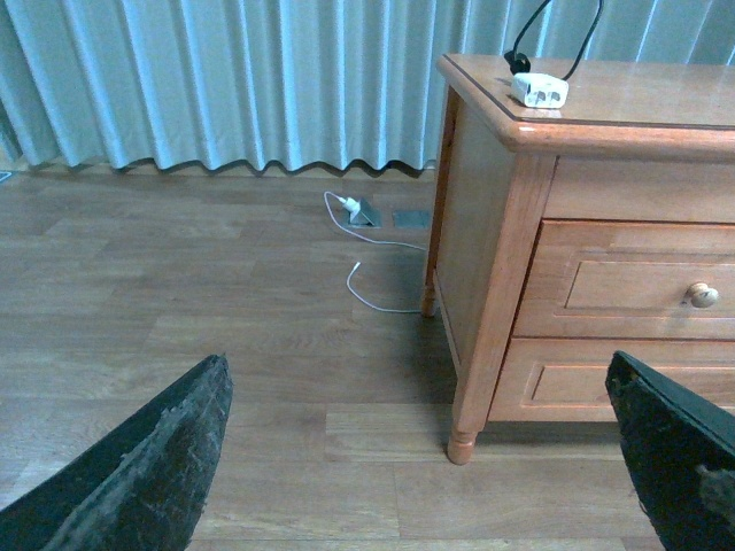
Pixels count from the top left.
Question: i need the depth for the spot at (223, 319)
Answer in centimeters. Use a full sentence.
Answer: The photo places the spot at (223, 319) at a depth of 95.8 centimetres.

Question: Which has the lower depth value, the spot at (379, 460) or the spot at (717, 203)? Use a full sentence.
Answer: Between the spot at (379, 460) and the spot at (717, 203), the one closer to the camera is the spot at (717, 203).

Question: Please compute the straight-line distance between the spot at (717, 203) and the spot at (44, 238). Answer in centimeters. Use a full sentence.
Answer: Taking depth into account, the spot at (717, 203) and the spot at (44, 238) are 142.1 centimetres apart.

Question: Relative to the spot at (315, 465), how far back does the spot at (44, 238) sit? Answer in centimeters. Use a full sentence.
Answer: Taking the spot at (315, 465) as the reference, the spot at (44, 238) is farther away by 52.7 centimetres.

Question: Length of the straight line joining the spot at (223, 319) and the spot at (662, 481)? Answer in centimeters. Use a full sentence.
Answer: The vector from the spot at (223, 319) to the spot at (662, 481) has a length of 94.6 centimetres.

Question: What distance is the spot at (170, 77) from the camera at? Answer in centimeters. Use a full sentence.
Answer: The spot at (170, 77) appears at a camera distance of 143.2 centimetres.

